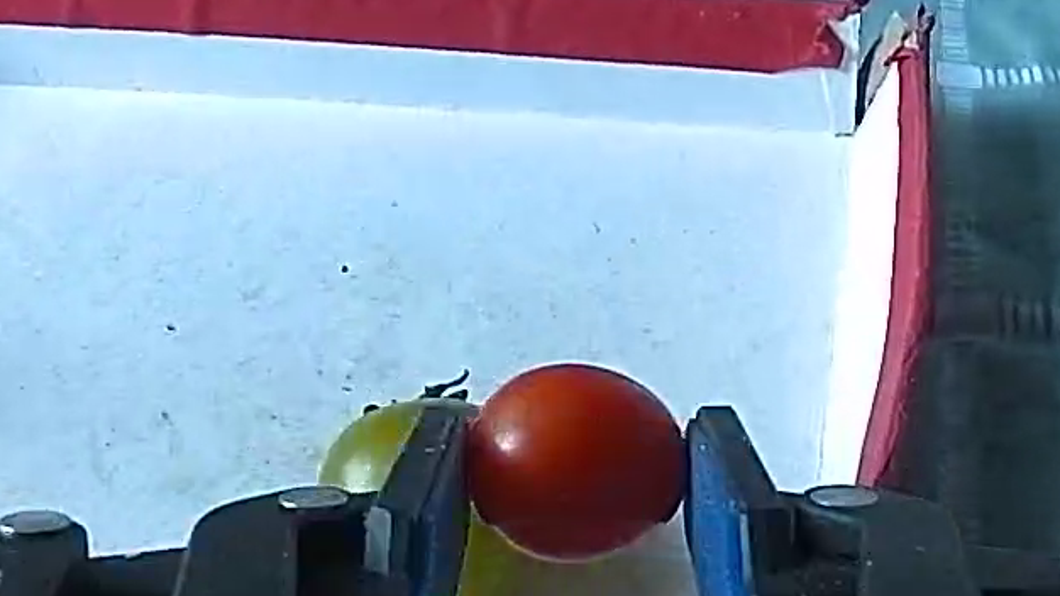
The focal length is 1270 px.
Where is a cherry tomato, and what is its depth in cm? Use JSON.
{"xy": [573, 456], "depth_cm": 13.2}
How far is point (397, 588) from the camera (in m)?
0.092
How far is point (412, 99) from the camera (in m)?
0.327
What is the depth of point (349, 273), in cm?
27.4
